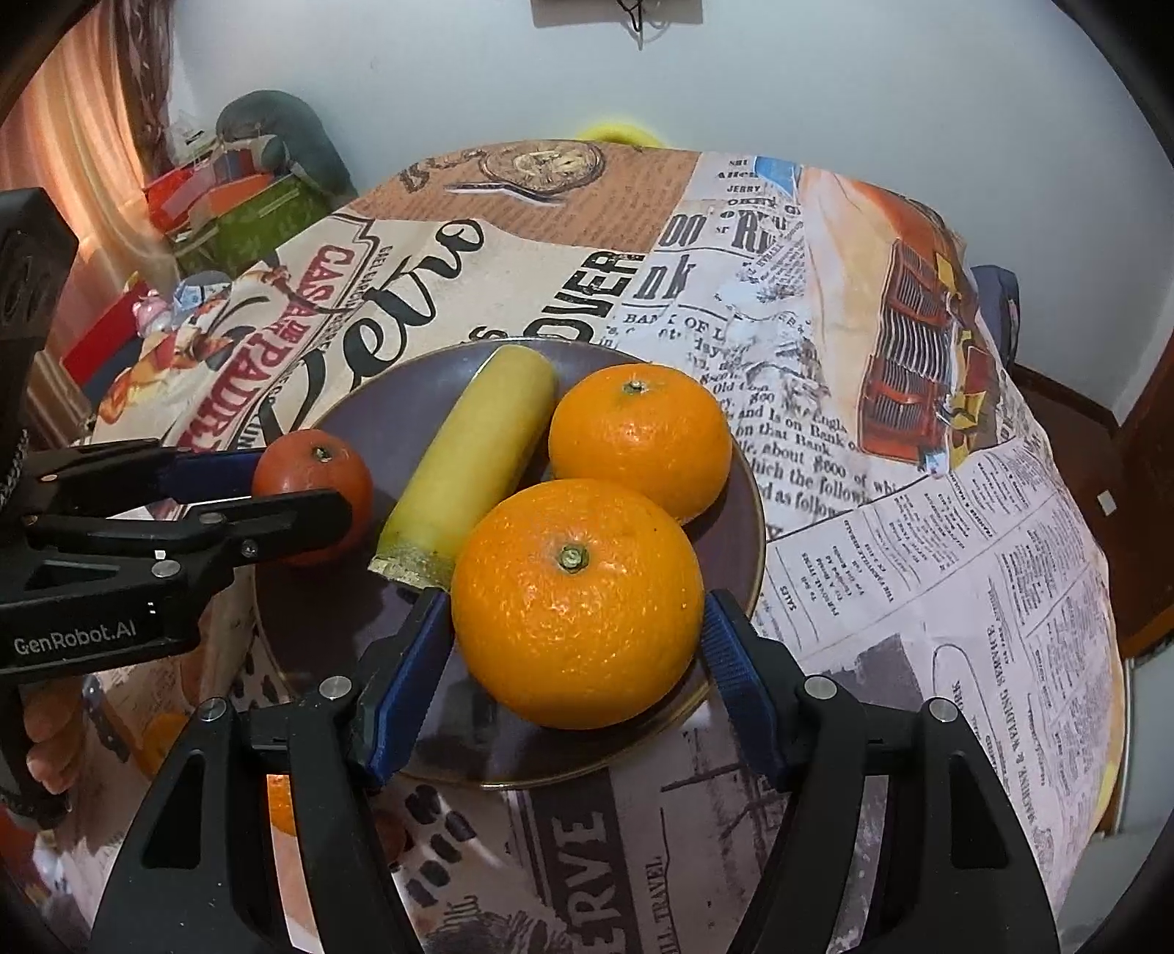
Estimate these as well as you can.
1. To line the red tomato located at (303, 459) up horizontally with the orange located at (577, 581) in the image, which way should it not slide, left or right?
left
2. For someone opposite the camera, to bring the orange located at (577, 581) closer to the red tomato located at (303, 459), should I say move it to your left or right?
right
